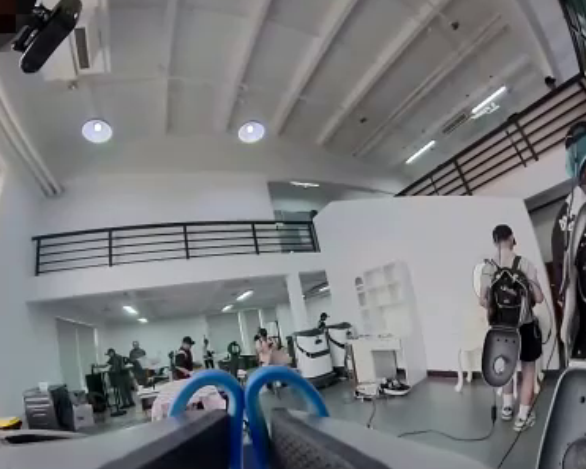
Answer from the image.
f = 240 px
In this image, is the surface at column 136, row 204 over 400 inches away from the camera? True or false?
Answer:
false
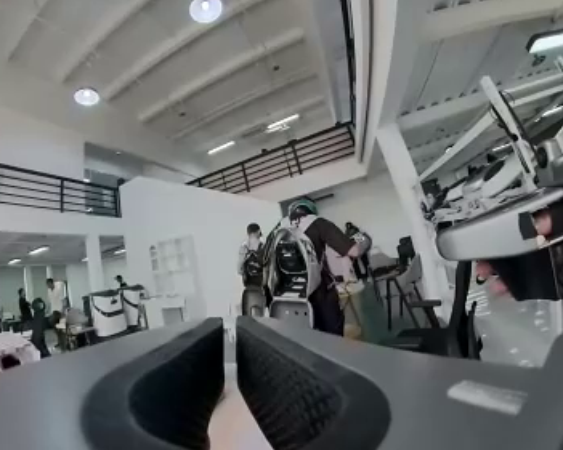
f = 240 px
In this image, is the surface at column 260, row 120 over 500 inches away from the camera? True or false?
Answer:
false
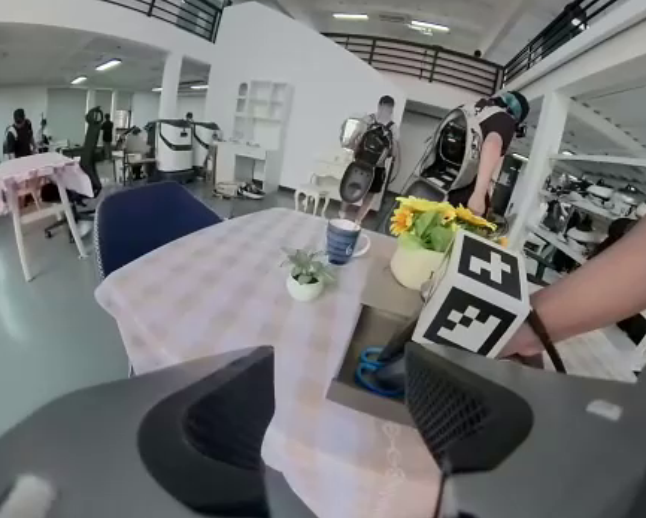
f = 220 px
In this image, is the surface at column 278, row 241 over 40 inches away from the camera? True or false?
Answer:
false
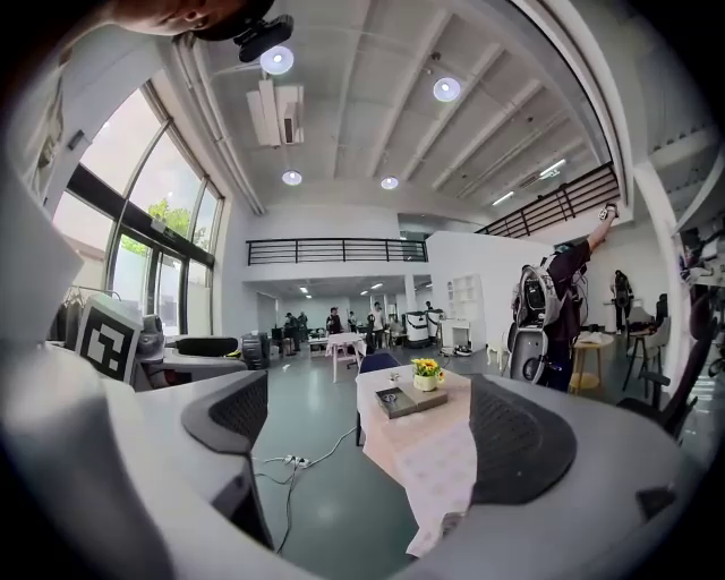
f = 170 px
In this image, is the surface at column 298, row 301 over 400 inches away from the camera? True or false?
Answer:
false
